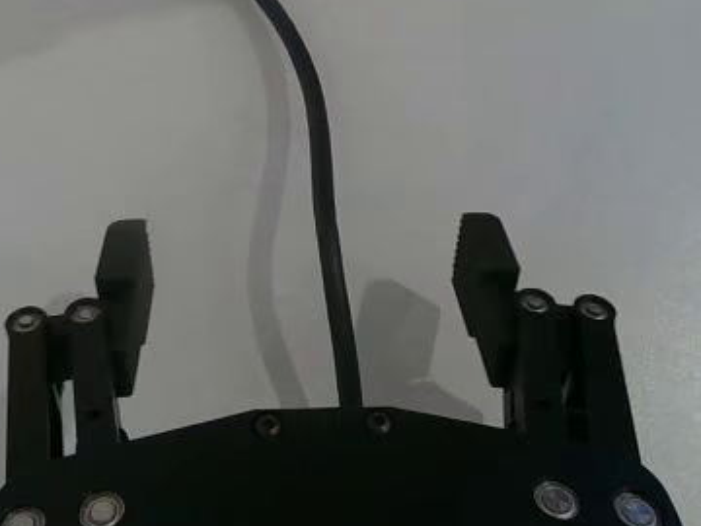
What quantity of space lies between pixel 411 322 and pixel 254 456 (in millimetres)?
74

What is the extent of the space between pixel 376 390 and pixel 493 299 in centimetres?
3.3

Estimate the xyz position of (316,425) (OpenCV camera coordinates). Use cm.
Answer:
(-0.5, 2.3, 11.0)

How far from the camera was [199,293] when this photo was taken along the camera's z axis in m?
0.17

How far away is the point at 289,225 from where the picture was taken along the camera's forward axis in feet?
0.58

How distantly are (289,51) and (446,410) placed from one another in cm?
9.6

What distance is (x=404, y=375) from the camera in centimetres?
16.8

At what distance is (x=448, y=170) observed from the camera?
189mm

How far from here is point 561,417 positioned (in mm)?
129

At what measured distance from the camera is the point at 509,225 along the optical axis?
18.6 centimetres

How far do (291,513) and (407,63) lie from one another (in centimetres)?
13.3

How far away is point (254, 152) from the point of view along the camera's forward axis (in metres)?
0.18

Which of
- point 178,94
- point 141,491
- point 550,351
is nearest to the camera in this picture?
point 141,491

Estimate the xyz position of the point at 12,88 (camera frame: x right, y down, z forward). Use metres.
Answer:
(-0.084, -0.043, 0.181)

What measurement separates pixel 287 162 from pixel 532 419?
86 millimetres

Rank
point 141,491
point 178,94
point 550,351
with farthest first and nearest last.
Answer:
point 178,94, point 550,351, point 141,491

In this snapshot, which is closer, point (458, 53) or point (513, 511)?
point (513, 511)

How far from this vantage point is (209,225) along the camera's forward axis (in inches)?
6.88

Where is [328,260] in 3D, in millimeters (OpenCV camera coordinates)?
(-5, -1, 173)

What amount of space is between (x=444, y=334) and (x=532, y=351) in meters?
0.03

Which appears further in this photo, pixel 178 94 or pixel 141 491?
pixel 178 94

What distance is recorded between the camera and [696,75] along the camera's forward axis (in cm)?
21.0

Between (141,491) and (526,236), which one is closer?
(141,491)
